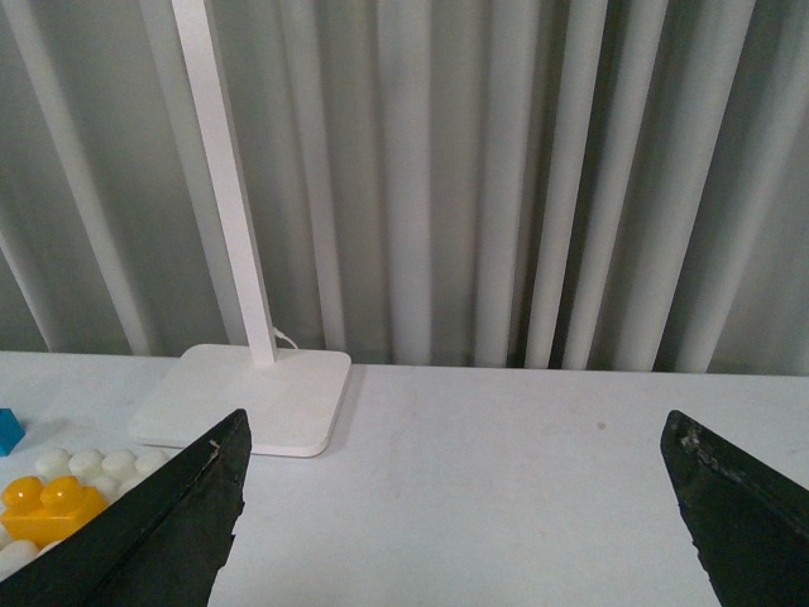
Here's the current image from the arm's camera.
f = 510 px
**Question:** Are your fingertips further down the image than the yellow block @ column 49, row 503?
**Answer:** Nope.

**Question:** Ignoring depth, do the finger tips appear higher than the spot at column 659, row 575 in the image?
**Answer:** Yep.

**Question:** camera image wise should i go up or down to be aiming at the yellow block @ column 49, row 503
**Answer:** Down, in the camera frame.

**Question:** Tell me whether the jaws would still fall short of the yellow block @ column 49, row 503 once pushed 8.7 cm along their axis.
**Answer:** Yep

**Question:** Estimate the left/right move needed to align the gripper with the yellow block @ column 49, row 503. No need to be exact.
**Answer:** Something like 28 cm to the left.

